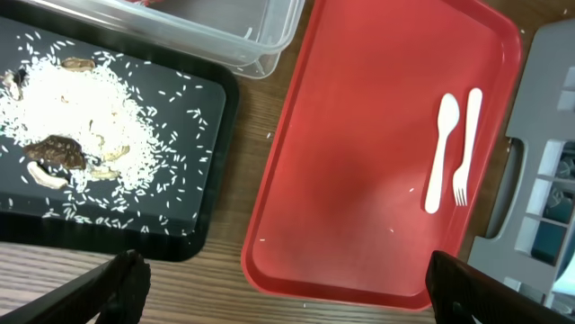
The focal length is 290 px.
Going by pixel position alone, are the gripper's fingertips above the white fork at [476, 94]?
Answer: No.
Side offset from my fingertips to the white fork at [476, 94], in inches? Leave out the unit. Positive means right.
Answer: 9.9
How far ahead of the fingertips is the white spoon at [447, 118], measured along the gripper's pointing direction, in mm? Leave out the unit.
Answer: 293
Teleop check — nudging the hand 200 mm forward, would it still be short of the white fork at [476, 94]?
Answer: Yes.
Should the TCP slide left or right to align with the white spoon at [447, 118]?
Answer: right
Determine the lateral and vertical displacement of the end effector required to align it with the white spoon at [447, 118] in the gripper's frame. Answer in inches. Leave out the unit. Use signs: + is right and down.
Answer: 8.2, 1.6
